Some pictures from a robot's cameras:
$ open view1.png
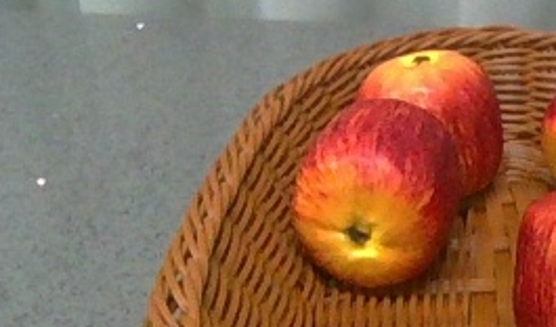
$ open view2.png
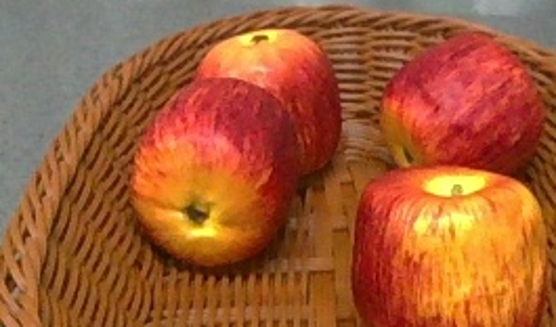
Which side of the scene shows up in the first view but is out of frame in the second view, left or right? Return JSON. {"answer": "left"}
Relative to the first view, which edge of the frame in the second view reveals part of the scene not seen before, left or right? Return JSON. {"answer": "right"}
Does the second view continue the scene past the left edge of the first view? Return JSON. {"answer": "no"}
